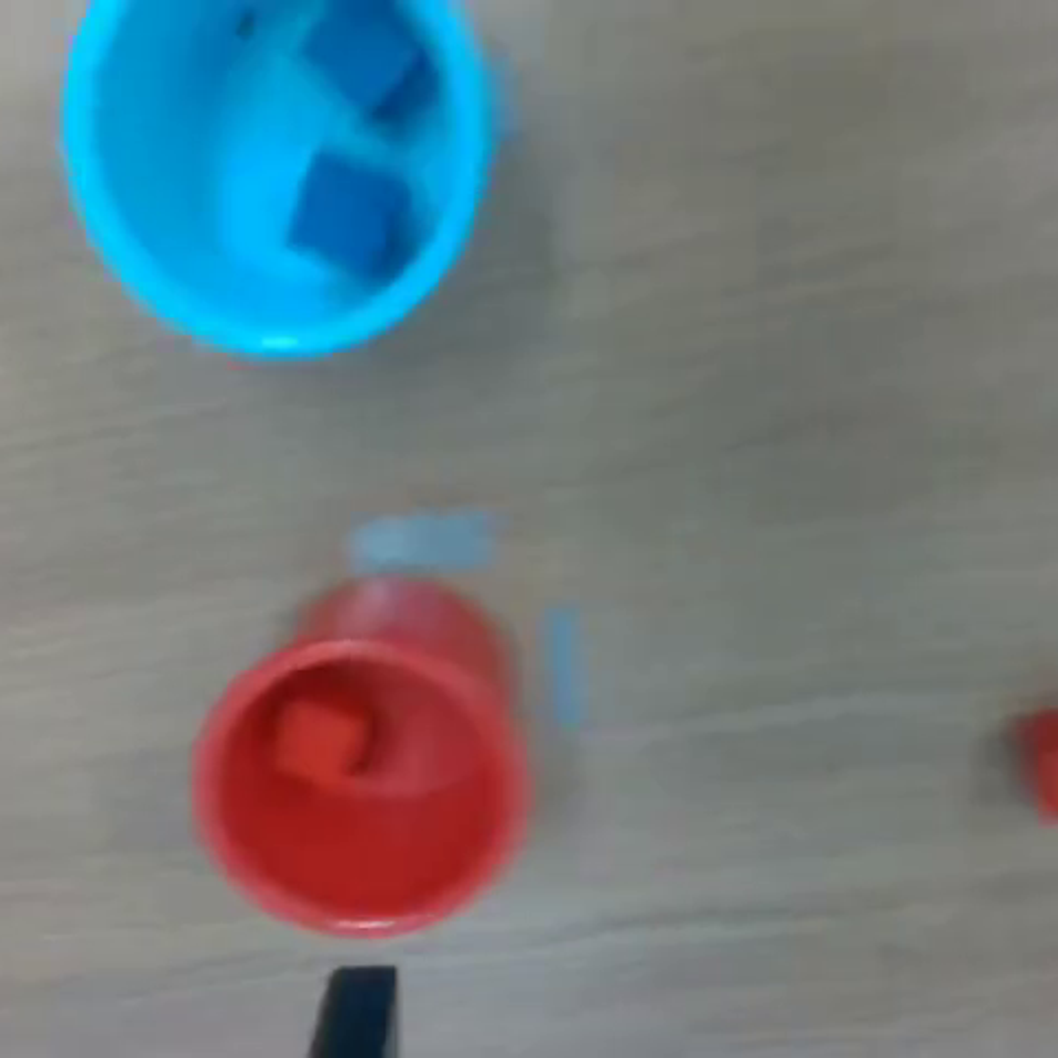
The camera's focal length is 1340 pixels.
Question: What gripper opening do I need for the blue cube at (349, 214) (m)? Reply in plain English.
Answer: From the image, the width of the blue cube at (349, 214) is estimated at 0.030 metres.

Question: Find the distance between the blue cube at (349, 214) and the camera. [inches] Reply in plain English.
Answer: The camera is separated from the blue cube at (349, 214) by 14.3 inches.

